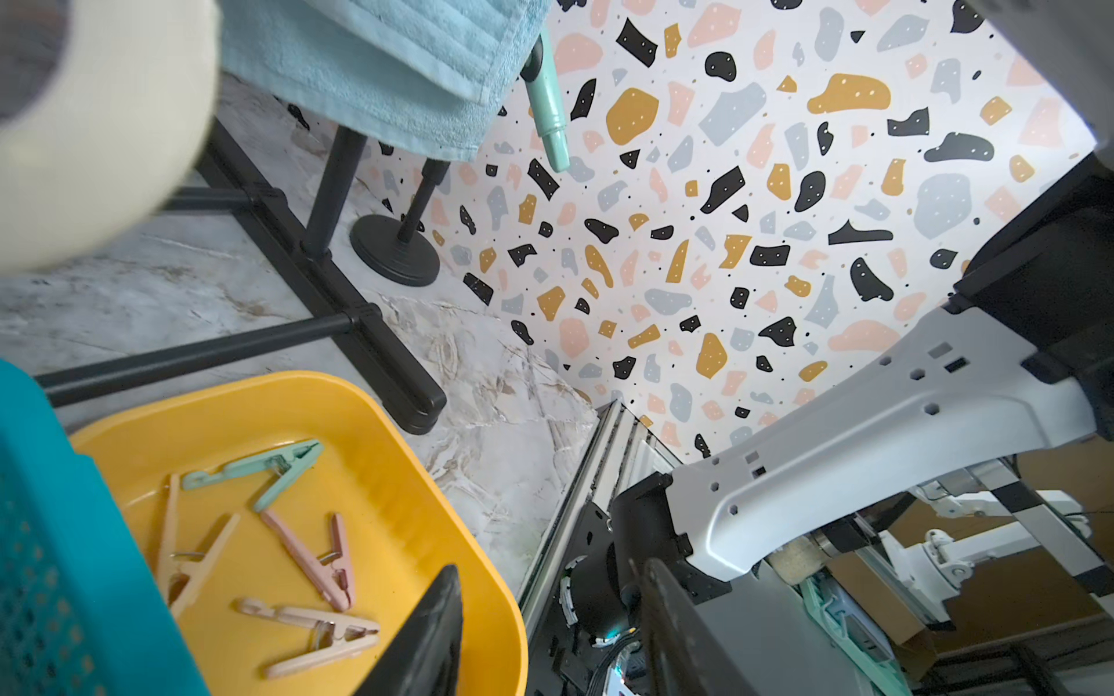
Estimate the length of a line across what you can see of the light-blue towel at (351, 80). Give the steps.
Physical span ~ 16.4 cm
Edges: (246, 80), (512, 80)
Span in pixels = 512 - 246 = 266 px
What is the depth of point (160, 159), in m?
0.062
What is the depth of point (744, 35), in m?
0.442
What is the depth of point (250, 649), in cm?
21.4
